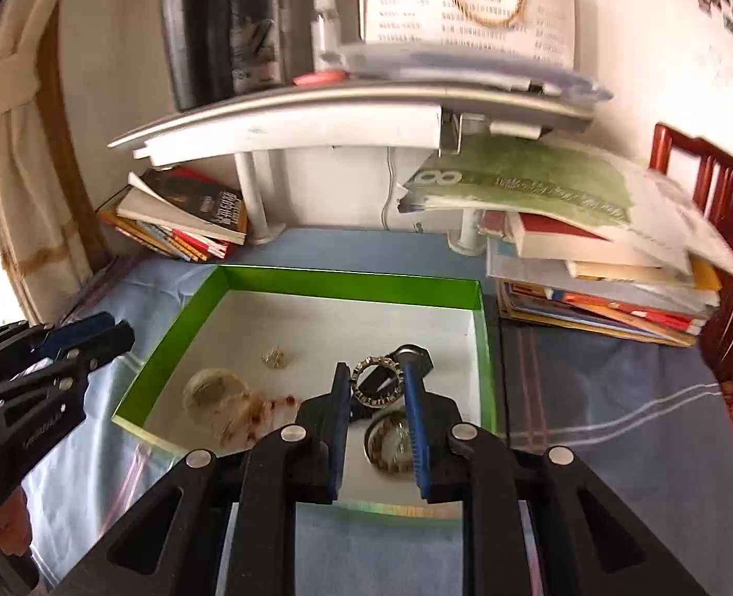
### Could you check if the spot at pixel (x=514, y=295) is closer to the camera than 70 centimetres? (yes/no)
yes

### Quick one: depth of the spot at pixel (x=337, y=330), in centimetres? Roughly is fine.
34 centimetres

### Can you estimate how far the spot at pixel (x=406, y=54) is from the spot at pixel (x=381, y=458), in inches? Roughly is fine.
12 inches

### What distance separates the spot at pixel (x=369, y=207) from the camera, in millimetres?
531 millimetres

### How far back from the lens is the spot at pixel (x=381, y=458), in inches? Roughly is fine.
9 inches

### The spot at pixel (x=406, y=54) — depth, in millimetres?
189 millimetres

